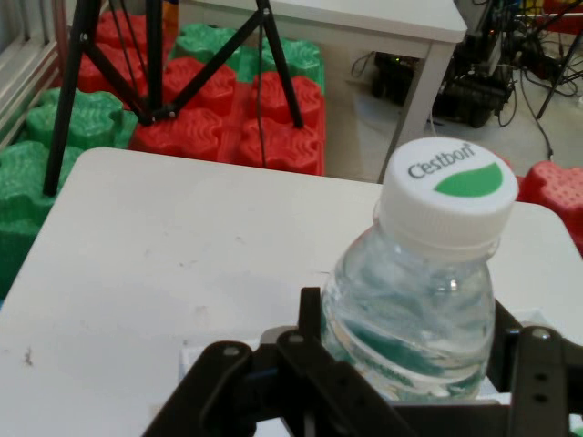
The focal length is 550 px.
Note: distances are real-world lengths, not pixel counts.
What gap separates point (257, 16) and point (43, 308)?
17.77 inches

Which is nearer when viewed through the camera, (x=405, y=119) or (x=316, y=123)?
(x=316, y=123)

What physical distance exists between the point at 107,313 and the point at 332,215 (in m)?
0.266

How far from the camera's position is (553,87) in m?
2.051

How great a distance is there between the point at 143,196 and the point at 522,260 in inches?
16.80

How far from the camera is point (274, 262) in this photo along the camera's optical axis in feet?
1.837

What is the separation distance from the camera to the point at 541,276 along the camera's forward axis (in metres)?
0.608

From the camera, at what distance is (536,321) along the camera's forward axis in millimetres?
461

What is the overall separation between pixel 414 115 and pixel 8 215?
863 mm

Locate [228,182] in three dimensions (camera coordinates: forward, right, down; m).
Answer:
(0.642, -0.074, -0.042)

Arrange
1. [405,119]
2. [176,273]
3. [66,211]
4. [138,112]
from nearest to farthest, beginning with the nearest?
1. [176,273]
2. [66,211]
3. [138,112]
4. [405,119]

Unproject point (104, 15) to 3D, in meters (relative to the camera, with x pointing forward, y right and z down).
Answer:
(1.020, -0.344, -0.372)

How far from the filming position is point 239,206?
61.5cm

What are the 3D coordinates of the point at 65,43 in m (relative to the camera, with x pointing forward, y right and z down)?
(0.887, -0.361, -0.280)

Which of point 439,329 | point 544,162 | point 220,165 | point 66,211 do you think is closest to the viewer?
point 439,329

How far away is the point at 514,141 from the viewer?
6.252ft

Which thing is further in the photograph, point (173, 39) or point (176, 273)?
point (173, 39)

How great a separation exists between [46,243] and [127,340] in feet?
0.462

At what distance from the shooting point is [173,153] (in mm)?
778

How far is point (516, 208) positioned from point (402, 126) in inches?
23.50

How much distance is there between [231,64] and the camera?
1031 mm

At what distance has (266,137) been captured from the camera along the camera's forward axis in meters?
0.820
